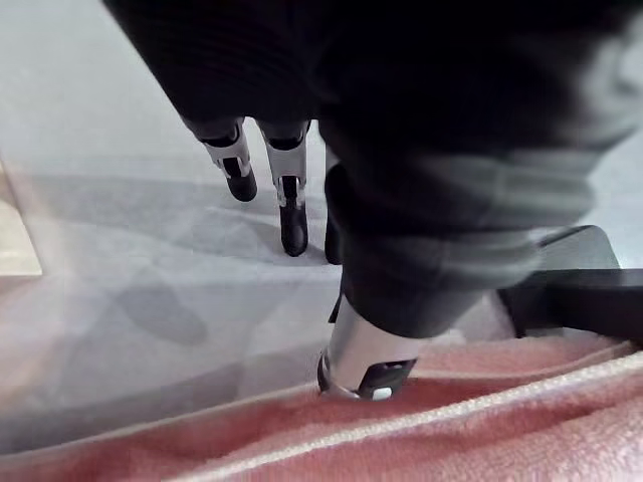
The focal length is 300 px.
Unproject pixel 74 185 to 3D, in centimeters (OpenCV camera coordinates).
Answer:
(-12.2, -3.3, 14.4)

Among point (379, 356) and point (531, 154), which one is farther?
point (379, 356)

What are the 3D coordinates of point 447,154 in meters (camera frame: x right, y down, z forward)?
(0.018, -0.016, 0.049)

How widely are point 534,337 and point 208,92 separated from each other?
6.64 inches

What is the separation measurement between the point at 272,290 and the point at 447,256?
0.104 meters

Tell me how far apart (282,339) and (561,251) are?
15.0 centimetres

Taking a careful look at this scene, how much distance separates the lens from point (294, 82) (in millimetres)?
67

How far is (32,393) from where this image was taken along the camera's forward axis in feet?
0.455

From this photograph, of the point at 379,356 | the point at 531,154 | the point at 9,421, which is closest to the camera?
the point at 531,154

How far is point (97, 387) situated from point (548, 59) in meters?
0.192

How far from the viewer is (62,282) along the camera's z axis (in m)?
0.142

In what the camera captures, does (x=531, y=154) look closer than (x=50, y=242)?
Yes

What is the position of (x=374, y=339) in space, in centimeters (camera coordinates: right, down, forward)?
(1.1, 2.3, 8.1)

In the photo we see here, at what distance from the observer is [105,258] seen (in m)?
0.145

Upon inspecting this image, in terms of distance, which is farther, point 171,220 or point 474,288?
point 171,220

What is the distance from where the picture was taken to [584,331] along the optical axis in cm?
14.5

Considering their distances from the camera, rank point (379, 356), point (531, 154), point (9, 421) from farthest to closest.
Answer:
point (9, 421) → point (379, 356) → point (531, 154)

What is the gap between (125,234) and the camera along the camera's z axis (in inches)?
5.74

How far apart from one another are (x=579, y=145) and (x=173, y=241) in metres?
0.152

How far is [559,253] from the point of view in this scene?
0.523ft

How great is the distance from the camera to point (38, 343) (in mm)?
140

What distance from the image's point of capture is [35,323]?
0.140m

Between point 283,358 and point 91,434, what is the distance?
94 millimetres
